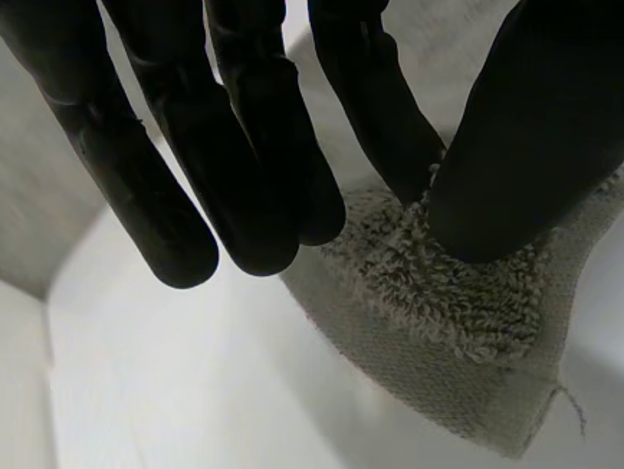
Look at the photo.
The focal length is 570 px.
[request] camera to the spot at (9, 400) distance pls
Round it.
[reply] roughly 42cm
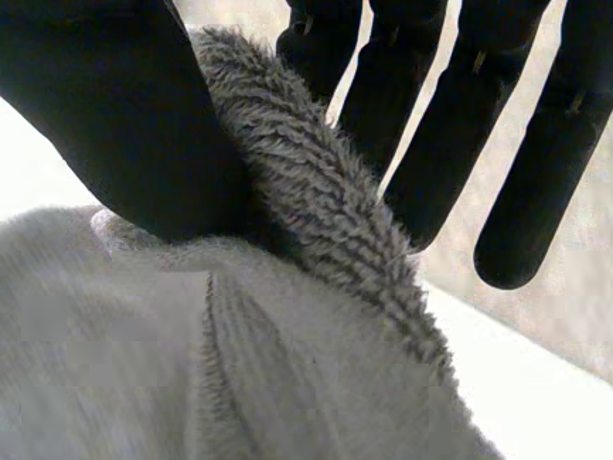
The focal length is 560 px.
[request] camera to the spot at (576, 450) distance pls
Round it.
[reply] roughly 42cm
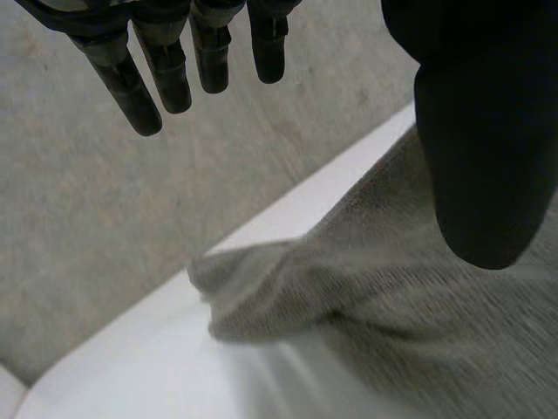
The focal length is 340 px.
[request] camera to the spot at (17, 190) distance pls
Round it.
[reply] roughly 50cm
